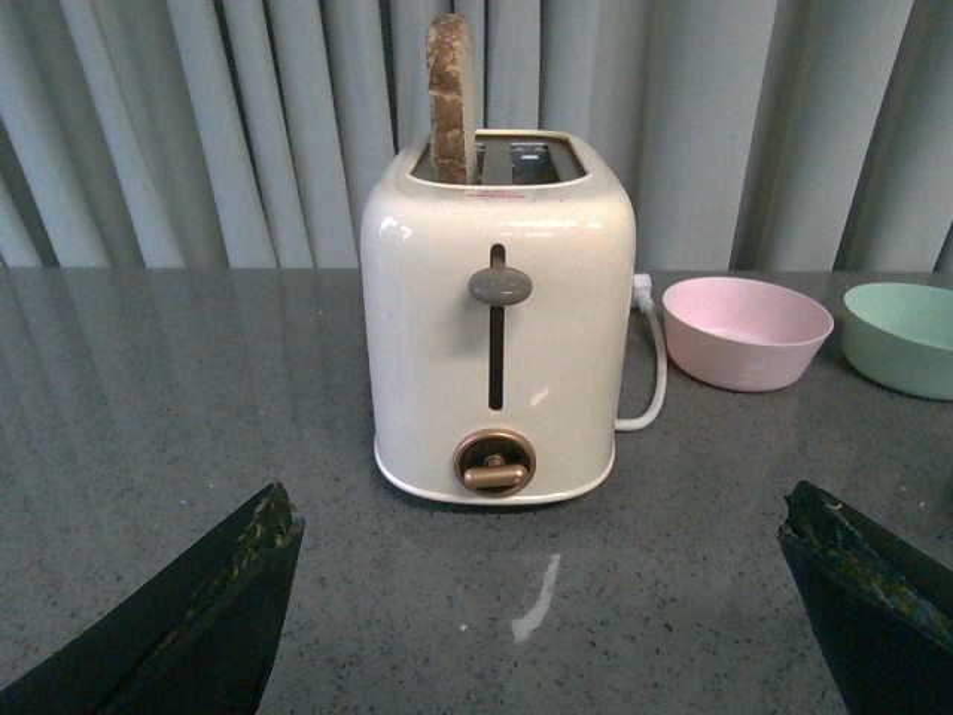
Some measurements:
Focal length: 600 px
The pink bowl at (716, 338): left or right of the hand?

right

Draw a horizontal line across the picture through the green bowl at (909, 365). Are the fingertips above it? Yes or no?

no

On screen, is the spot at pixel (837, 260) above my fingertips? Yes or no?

yes

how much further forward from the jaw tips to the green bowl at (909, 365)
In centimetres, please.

26.9 centimetres

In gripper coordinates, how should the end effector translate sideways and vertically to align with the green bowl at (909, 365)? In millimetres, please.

286 millimetres to the right, 130 millimetres down

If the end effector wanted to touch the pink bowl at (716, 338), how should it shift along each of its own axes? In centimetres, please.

15.2 centimetres to the right, 11.3 centimetres down, 27.4 centimetres forward

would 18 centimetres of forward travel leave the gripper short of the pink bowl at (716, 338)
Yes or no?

yes

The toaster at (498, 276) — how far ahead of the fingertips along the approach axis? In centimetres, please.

13.1 centimetres

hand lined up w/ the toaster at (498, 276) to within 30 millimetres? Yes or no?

yes

